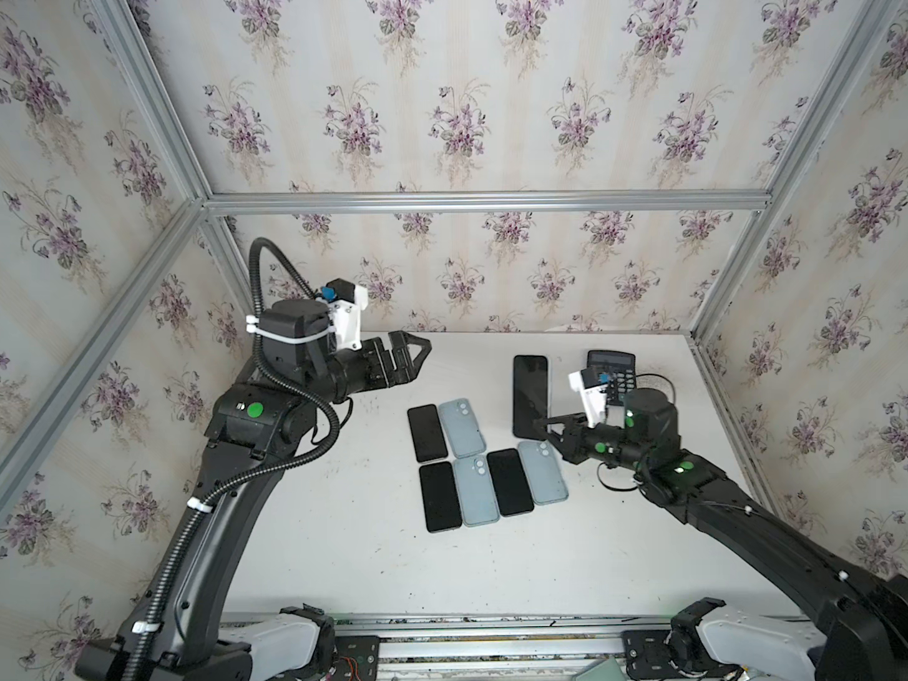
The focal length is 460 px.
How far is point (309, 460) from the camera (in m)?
0.430
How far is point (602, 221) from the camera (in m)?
1.070
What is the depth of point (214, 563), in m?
0.392
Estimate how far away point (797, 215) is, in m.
0.947
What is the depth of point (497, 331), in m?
1.271
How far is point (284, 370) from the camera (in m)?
0.473
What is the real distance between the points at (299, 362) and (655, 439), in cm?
45.2
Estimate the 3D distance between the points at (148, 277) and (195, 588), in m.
0.608
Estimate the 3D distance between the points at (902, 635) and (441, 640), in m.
0.607
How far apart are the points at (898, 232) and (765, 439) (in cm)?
48.4
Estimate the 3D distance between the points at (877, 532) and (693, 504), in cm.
47.2
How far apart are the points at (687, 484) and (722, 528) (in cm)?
6.5
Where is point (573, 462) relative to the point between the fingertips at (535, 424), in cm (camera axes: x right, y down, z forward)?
4.5, 4.8, -9.1
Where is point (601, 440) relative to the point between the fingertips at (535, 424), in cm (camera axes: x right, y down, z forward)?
8.7, 1.5, -9.4
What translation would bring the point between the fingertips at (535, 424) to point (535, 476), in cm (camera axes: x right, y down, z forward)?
2.4, 12.7, 17.5
